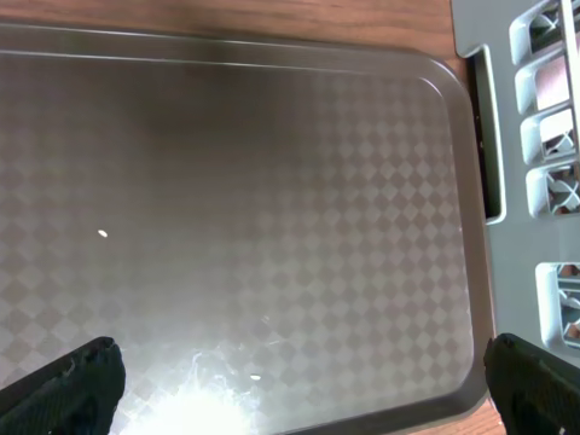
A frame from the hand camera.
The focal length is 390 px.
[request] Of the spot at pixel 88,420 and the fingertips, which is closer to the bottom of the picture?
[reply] The spot at pixel 88,420.
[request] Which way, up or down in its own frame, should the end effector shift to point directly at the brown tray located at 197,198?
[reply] Down.
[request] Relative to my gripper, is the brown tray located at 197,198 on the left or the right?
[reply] Left.
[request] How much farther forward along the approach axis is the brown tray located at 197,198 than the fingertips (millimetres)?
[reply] 182 mm.
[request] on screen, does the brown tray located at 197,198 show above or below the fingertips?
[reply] Above.
